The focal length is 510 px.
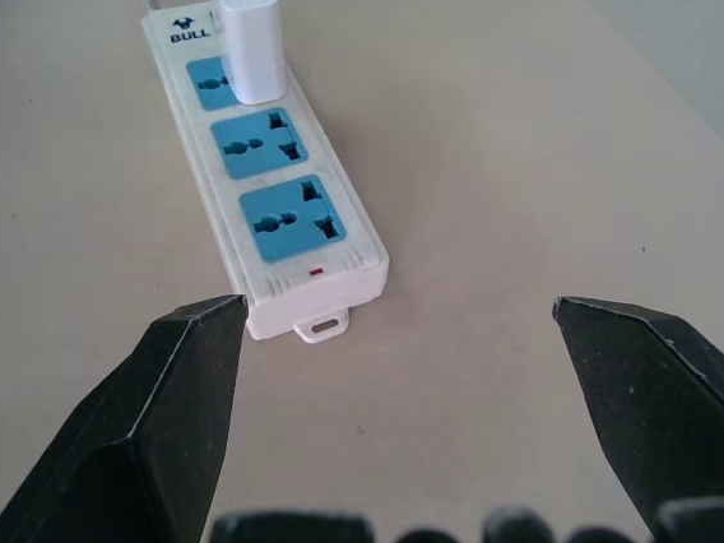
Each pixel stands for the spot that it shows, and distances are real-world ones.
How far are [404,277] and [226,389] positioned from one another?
0.147m

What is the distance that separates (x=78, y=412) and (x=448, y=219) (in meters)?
0.209

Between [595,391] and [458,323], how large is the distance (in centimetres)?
13.2

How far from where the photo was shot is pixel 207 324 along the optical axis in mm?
82

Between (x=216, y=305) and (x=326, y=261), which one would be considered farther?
(x=326, y=261)

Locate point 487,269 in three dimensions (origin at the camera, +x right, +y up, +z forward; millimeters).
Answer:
(59, 1, 238)

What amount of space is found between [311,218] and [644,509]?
0.488ft

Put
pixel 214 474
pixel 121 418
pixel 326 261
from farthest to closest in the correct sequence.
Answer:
1. pixel 326 261
2. pixel 214 474
3. pixel 121 418

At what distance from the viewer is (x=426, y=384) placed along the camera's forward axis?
20.5 cm

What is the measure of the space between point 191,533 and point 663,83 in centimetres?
38.7

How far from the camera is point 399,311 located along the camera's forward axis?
22.2 cm

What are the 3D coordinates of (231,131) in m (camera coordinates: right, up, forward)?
(-0.056, 0.060, 0.214)

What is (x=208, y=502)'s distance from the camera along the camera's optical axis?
0.259 feet

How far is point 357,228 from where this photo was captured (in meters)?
0.201

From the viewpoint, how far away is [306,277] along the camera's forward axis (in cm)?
18.6

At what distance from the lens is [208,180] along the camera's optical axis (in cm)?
20.2

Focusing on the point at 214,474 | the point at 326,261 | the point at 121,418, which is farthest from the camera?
the point at 326,261

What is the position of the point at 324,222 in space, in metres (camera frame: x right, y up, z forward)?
(-0.015, 0.020, 0.202)

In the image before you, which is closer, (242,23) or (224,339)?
(224,339)

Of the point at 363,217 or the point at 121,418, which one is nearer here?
the point at 121,418

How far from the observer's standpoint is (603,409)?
0.087 meters

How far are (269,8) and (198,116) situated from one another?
0.055 metres

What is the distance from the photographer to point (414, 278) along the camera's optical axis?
0.231 meters
